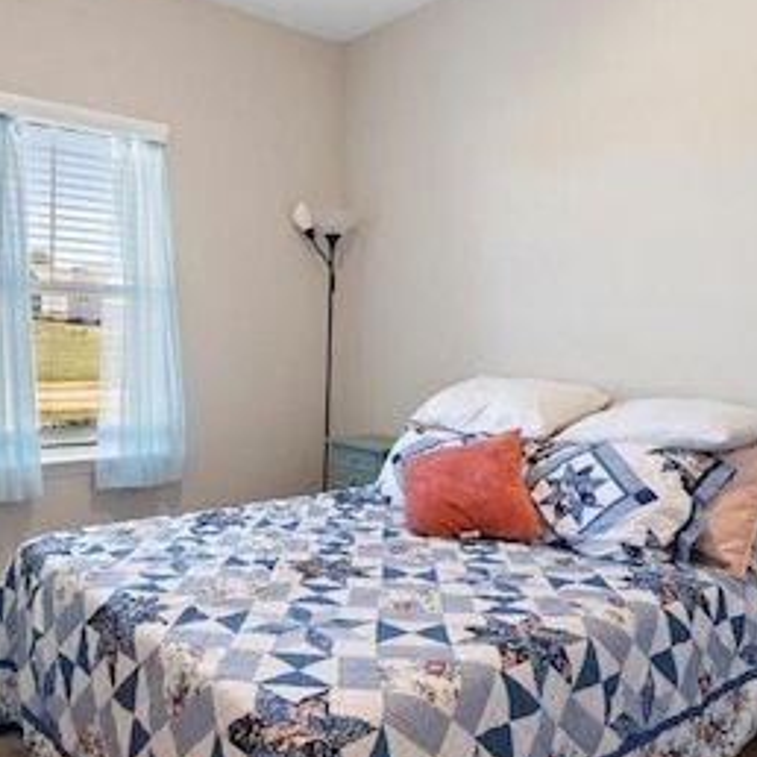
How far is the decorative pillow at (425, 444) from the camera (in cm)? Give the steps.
Endpoints: (389, 503), (479, 433)
Actual size ≈ 40.4 cm
Apparent size = √((479 − 389)² + (503 − 433)²) = 114 px
Focal length ≈ 780 px
Distance from the camera = focal length × actual size ÷ apparent size = 780 × 40.4 ÷ 114 = 276.4 cm
